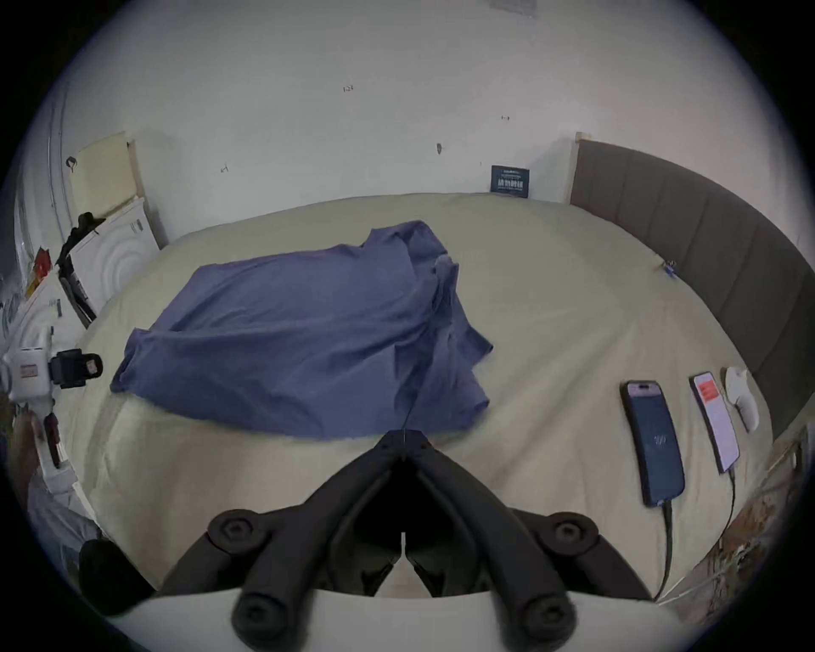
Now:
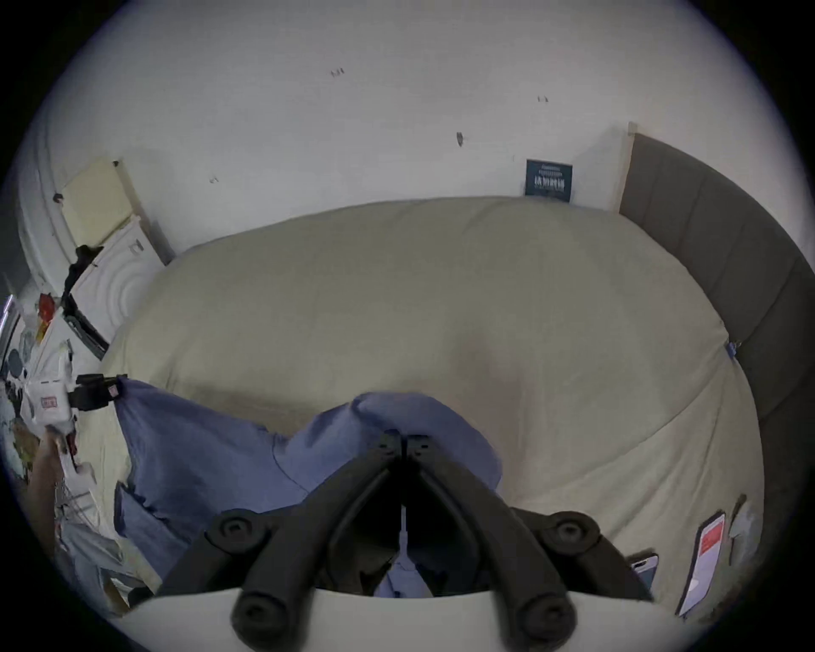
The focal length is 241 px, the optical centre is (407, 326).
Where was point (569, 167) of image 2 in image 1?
[527, 171]
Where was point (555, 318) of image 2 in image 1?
[513, 244]
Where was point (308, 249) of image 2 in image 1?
[315, 219]
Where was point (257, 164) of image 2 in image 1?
[267, 157]
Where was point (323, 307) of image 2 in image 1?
[338, 242]
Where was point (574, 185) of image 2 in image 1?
[530, 185]
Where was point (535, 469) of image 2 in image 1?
[516, 307]
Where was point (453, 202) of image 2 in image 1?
[432, 195]
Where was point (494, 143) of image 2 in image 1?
[466, 151]
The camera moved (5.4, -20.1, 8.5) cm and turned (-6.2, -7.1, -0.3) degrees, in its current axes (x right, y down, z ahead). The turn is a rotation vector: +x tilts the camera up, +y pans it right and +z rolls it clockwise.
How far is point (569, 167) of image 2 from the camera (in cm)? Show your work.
Match in image 1: (527, 171)
Lens distortion: too large to triangulate
Depth ≈ 57.9 cm
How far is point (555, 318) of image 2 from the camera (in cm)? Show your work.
Match in image 1: (513, 244)
Lens distortion: too large to triangulate
Depth ≈ 31.0 cm
